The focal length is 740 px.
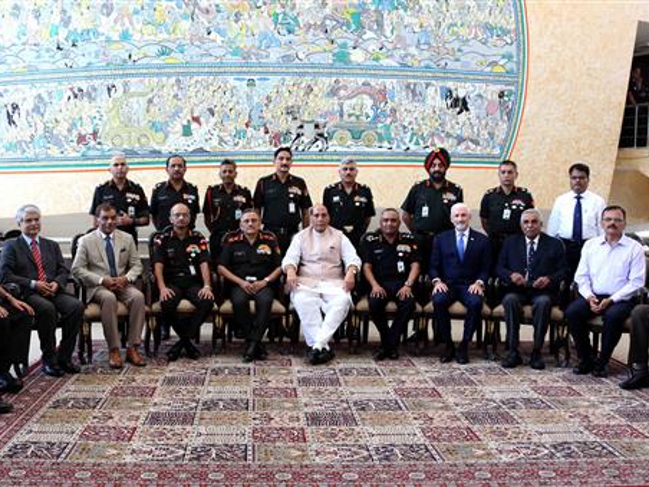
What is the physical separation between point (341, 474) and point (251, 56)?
5656 millimetres

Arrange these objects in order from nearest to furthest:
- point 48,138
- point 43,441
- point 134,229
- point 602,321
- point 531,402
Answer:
point 43,441 < point 531,402 < point 602,321 < point 134,229 < point 48,138

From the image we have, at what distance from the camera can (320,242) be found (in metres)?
6.07

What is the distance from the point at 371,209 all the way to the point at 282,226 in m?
0.81

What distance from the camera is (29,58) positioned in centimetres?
776

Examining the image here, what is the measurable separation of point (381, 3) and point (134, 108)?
9.63 ft

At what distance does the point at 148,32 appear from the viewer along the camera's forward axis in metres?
7.76

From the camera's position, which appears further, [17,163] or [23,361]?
[17,163]

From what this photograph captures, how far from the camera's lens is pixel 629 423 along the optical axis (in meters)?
4.21

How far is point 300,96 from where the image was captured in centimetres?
809

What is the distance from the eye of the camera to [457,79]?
27.8 feet

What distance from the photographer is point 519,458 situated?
3.53m

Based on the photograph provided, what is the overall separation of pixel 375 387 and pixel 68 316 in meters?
2.20

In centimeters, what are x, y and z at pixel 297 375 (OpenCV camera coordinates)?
(-19, 92, 514)

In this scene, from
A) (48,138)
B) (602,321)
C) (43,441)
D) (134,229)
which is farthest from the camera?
(48,138)

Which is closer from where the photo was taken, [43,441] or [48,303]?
[43,441]

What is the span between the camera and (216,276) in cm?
596

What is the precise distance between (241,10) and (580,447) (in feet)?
19.1

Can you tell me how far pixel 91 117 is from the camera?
782 cm

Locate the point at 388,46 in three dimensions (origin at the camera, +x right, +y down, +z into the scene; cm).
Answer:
(70, -217, 821)

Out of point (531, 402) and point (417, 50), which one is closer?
point (531, 402)

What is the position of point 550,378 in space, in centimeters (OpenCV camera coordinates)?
(156, 93, 526)

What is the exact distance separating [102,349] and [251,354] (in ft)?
4.40
